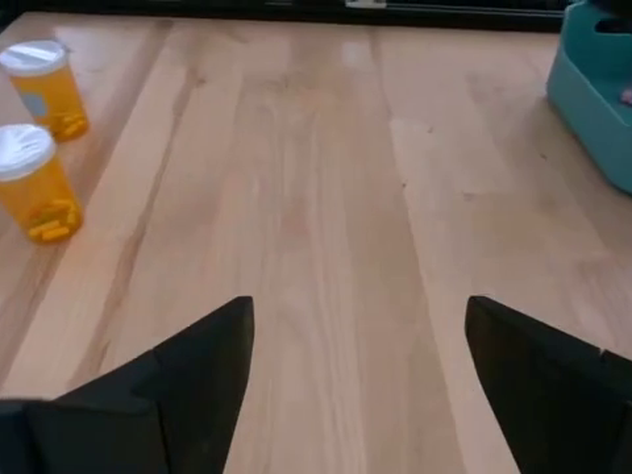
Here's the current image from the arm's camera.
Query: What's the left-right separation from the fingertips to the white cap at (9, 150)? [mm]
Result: Left 188 mm.
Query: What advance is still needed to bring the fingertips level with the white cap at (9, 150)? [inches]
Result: Roughly 5.8 in.
